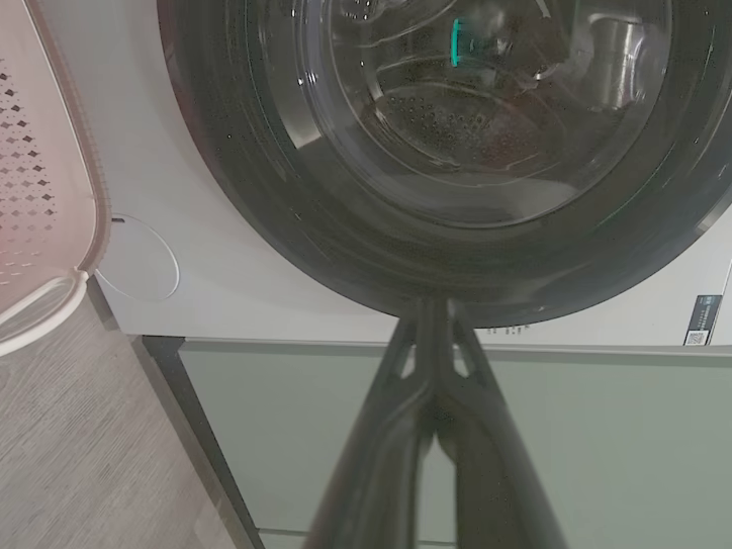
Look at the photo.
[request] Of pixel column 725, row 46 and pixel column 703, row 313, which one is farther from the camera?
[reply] Pixel column 703, row 313.
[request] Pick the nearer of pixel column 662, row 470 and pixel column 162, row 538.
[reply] Pixel column 662, row 470.
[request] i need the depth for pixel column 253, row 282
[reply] 23.3 inches.
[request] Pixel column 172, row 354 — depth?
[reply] 28.4 inches.
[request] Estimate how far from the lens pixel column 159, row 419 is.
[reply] 32.0 inches.
